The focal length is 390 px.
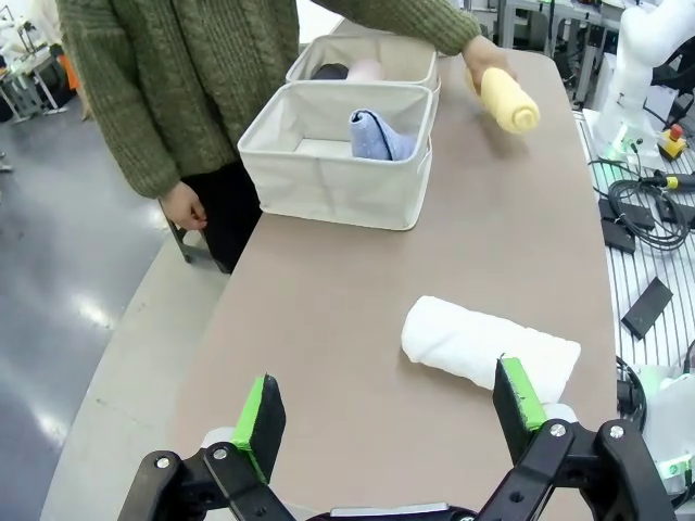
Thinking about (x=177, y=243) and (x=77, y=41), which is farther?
(x=177, y=243)

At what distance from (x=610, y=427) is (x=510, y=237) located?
1.812 feet

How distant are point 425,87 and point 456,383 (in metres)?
0.499

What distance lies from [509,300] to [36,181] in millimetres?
3609

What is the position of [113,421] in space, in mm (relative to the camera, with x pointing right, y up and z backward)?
(-966, -656, -1351)

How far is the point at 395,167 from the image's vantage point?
20.35 inches

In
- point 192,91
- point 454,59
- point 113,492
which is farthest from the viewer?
point 113,492

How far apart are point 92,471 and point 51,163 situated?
2.753 metres

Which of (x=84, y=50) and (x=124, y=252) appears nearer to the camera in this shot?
(x=84, y=50)

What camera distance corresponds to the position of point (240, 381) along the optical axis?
1.664 ft

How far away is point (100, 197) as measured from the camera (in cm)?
225.4

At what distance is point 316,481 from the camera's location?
422 millimetres

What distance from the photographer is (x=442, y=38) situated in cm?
68.9

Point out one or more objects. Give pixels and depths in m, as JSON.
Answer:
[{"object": "white roll", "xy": [489, 348], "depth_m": 0.421}]

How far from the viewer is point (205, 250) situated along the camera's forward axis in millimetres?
1800

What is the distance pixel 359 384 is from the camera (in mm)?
488

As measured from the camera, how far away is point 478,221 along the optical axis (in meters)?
0.618

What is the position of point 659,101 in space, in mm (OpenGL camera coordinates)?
(1841, 954, -1625)
